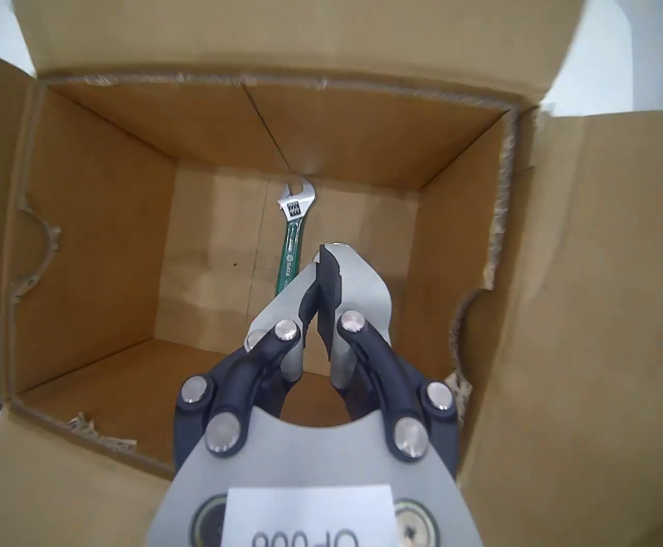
delta depth the spot at pixel x=145, y=177 vs the spot at pixel x=68, y=186?
A: 0.018 m B: 0.157 m C: 0.077 m D: 0.038 m
-> C: 0.077 m
I'd like the distance from the camera to the spot at pixel x=374, y=327.
A: 0.151 m B: 0.085 m
-> B: 0.085 m
In this photo, does the spot at pixel x=251, y=137 lie less than 0.086 m from the point the shot was taken from?
A: No B: Yes
-> A: No
